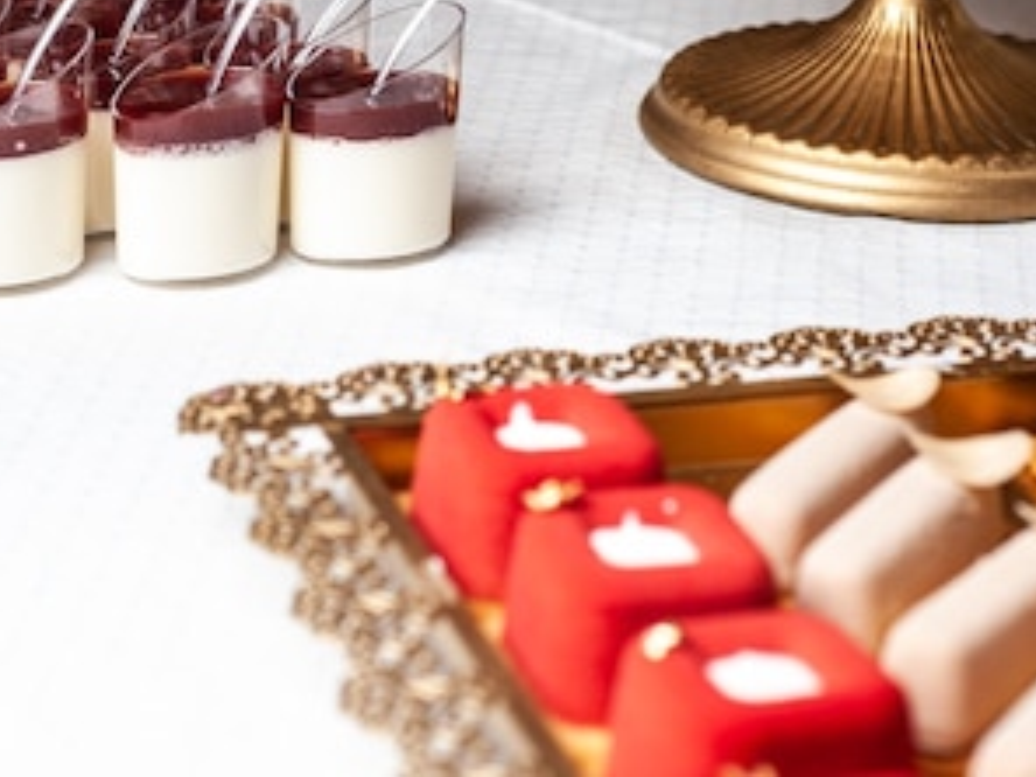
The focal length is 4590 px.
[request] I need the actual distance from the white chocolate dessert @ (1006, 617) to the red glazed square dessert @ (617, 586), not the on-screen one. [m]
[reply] 0.082 meters
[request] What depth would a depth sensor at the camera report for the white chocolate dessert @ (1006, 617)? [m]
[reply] 0.972 meters
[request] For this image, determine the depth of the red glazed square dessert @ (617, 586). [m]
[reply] 0.972 meters
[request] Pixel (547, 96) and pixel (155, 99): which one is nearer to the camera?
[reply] pixel (155, 99)
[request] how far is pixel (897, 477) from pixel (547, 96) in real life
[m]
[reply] 0.430 meters
